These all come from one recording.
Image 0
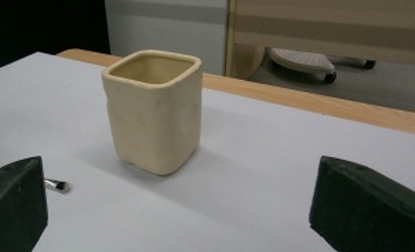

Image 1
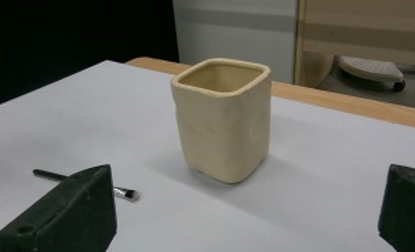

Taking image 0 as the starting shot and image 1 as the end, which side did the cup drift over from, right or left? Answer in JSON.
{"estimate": "left"}
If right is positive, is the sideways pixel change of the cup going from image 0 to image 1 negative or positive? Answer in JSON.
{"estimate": "positive"}
